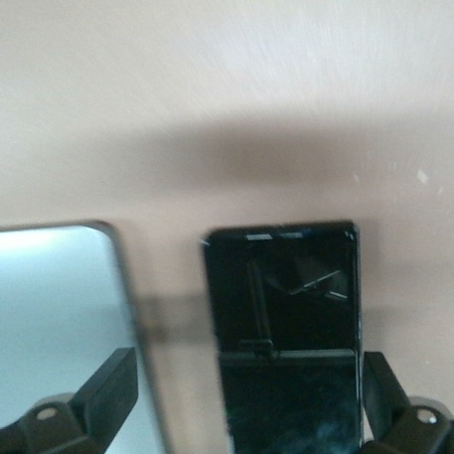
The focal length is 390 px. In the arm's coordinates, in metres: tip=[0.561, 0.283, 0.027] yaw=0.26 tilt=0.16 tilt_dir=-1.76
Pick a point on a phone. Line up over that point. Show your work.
Phone: at (282, 280)
Where the gripper would land: (258, 340)
Gap right in the image ≈ 0.012 m
Gap up in the image ≈ 0.030 m
Image right, in the arm's axes = (cos(yaw), sin(yaw)) = (cos(0.26), sin(0.26)) = (0.966, 0.257)
Image up, in the arm's axes = (-sin(yaw), cos(yaw)) = (-0.257, 0.966)
Move = gap right × image right + gap up × image up = 0.012 × (0.966, 0.257) + 0.030 × (-0.257, 0.966) = (0.004, 0.032) m
New position = tip + move = (0.561, 0.283) + (0.004, 0.032) = (0.565, 0.315) m
Length of the move = √(0.004² + 0.032²) = 0.032 m
Already lined up (within 0.02 m)? 0.032 ≥ 0.02, so no
